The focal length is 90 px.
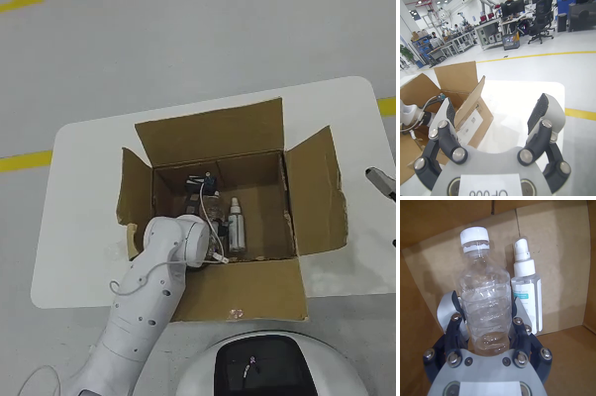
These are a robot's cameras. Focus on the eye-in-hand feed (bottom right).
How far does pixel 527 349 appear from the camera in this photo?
6.7cm

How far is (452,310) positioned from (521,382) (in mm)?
84

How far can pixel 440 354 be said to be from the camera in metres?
0.064

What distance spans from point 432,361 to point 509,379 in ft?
0.183

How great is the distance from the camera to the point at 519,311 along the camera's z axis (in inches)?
3.99

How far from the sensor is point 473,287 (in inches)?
3.69

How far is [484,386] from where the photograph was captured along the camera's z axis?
49 mm

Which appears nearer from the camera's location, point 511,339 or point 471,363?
point 471,363

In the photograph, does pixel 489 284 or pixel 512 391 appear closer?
pixel 512 391

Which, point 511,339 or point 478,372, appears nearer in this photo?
point 478,372

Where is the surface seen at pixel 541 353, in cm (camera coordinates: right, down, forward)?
(3.3, 4.2, 6.9)

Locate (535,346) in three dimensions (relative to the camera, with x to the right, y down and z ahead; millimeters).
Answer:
(31, 40, 75)

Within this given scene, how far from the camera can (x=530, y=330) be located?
85 millimetres

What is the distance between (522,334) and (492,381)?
0.131 ft

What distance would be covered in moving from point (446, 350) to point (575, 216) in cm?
29.8

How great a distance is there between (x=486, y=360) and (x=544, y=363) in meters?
0.043

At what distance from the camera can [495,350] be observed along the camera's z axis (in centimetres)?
10.5

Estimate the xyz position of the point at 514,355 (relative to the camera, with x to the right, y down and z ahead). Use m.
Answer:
(0.011, 0.040, 0.061)

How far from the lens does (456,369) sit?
5.5 cm

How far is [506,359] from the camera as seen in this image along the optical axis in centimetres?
6.2

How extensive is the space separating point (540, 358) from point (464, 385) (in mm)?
55
